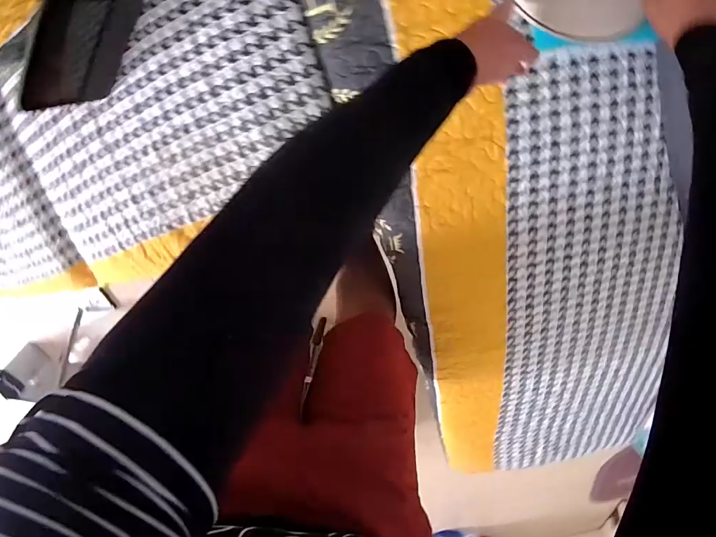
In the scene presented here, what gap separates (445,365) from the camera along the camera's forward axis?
0.81 meters

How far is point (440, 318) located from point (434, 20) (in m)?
0.48

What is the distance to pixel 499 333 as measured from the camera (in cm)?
74.4

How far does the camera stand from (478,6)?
18.39 inches

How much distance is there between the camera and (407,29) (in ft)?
1.58

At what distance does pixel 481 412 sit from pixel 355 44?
754 mm

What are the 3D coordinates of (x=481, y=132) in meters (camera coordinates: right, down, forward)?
(0.172, -0.183, 0.557)

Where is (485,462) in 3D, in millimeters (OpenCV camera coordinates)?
(331, 502, 999)

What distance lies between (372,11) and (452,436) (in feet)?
2.94

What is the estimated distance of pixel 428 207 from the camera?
2.058 feet

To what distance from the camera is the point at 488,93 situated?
0.52 meters

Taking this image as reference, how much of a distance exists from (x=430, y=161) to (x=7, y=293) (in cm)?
95.6

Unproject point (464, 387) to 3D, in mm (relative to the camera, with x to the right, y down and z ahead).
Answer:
(216, 241, 837)

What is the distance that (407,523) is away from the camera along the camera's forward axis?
476mm

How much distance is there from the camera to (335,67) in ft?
1.75

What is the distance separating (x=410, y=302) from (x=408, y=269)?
0.222ft

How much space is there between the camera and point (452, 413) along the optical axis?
89.8cm
